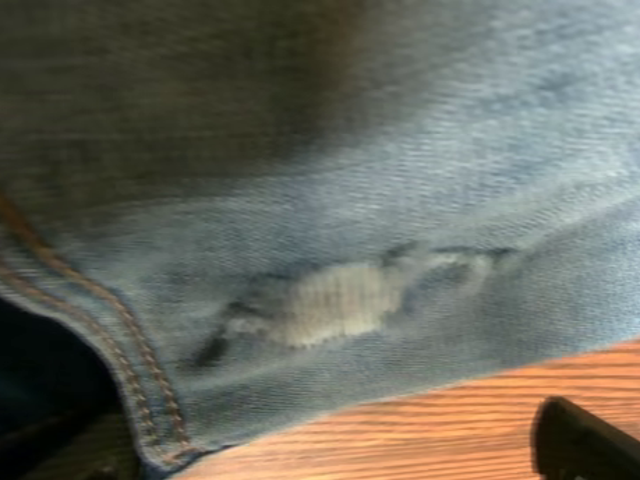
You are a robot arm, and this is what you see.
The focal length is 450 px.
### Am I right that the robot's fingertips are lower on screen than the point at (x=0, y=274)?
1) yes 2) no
1

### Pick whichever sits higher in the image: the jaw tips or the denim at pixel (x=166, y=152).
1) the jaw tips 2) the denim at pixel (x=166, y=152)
2

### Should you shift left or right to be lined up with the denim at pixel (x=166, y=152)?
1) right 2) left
2

